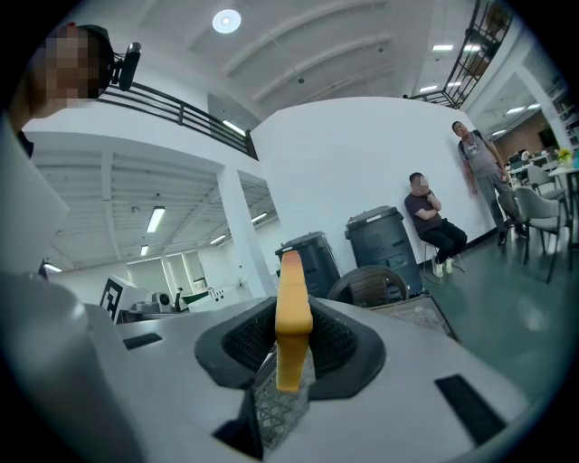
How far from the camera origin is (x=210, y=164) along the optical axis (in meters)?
1.56

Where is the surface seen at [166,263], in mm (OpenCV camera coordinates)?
(-5206, 1388, 4504)

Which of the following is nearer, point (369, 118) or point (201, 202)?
point (369, 118)

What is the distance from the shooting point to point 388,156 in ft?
5.22

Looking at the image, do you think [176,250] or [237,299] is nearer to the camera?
[237,299]

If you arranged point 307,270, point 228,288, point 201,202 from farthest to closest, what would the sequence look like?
point 228,288
point 201,202
point 307,270

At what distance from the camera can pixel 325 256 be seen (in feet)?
4.72

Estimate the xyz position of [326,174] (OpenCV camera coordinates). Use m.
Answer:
(0.561, -0.880, 2.027)

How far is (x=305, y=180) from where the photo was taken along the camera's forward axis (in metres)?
2.19

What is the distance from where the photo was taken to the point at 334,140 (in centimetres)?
191.2

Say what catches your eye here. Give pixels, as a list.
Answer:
- bread [292, 307]

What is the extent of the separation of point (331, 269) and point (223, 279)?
6.28 meters

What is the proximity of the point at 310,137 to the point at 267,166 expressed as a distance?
974 mm

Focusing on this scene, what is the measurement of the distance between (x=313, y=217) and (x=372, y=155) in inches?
52.26

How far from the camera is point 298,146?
218.8 centimetres

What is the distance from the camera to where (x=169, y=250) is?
4.58 meters

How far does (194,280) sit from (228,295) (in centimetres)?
286.4

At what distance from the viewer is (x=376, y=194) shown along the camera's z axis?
5.675 ft
